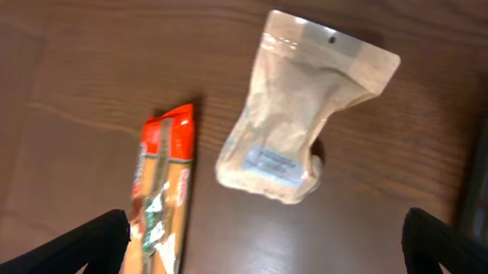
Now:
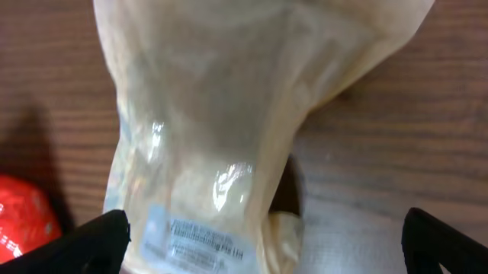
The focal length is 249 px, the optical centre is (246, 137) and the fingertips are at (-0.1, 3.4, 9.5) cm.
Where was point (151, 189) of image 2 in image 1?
[254, 138]
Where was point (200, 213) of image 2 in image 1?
[278, 148]
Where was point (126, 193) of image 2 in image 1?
[240, 139]
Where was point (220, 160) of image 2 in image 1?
[293, 128]
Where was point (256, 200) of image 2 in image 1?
[305, 145]
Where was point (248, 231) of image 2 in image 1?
[299, 158]
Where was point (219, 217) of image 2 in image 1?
[287, 151]
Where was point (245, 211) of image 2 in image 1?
[299, 150]
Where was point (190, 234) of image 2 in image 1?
[271, 156]
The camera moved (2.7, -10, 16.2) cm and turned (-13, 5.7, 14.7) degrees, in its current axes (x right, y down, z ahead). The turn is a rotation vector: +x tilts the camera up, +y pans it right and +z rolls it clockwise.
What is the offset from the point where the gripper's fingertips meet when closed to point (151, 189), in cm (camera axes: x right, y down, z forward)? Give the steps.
Match in image 1: (254, 138)
Lens distortion: small
Without the rotation = (254, 138) rotated by (13, -5.7, -14.7) degrees = (222, 82)
Parallax in y = 82 - 189 = -107 px
Pixels from centre = 82 - 137 = -55 px
Depth = (focal length * move down - pixels from centre * move ahead) / parallax = (249 * (-10) - (-55) * 16.2) / (-107) = (-2490 - (-891)) / (-107) = -1599 / (-107) = 14.9 cm
Right of the camera = (x - centre x) * depth / focal length = (151 - 246) * 14.9 / 249 = -5.7 cm
Down from the camera = (y - centre y) * depth / focal length = (189 - 137) * 14.9 / 249 = 3.1 cm
Offset = (right, down, depth) - fingertips = (-5.7, 3.1, 14.9) - (-0.1, 3.4, 9.5) = (-5.6, -0.3, 5.4) cm
Between the fingers? no
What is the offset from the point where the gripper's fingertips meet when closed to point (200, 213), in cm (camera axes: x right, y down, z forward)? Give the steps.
Match in image 1: (278, 148)
Lens distortion: small
Without the rotation = (278, 148) rotated by (13, -5.7, -14.7) degrees = (248, 86)
Parallax in y = 86 - 213 = -127 px
Pixels from centre = 86 - 137 = -51 px
Depth = (focal length * move down - pixels from centre * move ahead) / parallax = (249 * (-10) - (-51) * 16.2) / (-127) = (-2490 - (-826.2)) / (-127) = -1663.8 / (-127) = 13.1 cm
Right of the camera = (x - centre x) * depth / focal length = (200 - 246) * 13.1 / 249 = -2.4 cm
Down from the camera = (y - centre y) * depth / focal length = (213 - 137) * 13.1 / 249 = 4.0 cm
Offset = (right, down, depth) - fingertips = (-2.4, 4.0, 13.1) - (-0.1, 3.4, 9.5) = (-2.3, 0.6, 3.6) cm
Between the fingers? no
